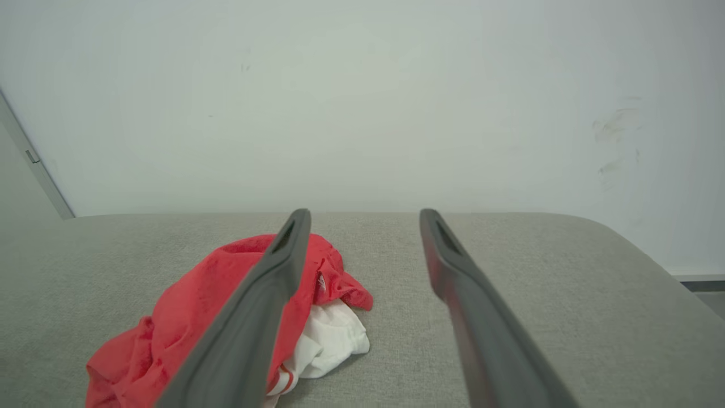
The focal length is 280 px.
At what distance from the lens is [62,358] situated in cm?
25.3

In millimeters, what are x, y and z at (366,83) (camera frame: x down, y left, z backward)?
(-230, -10, -543)

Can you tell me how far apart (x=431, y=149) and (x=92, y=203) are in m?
0.927

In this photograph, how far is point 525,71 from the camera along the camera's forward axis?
0.510 meters

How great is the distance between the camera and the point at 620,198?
59.9 cm

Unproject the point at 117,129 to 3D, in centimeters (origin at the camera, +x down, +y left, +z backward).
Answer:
(-16.8, 58.1, -63.9)

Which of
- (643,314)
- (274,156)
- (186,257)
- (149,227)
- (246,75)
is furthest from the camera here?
(274,156)

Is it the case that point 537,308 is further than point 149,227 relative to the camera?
No

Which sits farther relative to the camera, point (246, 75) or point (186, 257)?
point (246, 75)

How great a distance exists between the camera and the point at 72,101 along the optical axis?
617 millimetres

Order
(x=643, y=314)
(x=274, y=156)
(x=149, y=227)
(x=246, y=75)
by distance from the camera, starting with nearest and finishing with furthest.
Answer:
(x=643, y=314)
(x=149, y=227)
(x=246, y=75)
(x=274, y=156)

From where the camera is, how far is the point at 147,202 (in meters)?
0.724

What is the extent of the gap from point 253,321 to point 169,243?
45.5 centimetres

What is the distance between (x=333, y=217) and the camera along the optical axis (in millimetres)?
480

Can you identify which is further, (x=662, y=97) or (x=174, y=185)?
(x=174, y=185)

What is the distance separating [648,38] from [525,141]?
0.268 m

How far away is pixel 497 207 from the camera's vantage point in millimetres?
633

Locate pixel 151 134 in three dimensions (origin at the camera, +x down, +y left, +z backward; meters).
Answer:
(-0.155, 0.491, -0.635)

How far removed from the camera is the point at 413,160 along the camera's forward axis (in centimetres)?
60.1

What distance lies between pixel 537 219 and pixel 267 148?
54.8 centimetres

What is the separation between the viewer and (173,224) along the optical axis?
0.493m

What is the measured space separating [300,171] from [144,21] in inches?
16.80

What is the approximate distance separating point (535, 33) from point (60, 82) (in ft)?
3.313
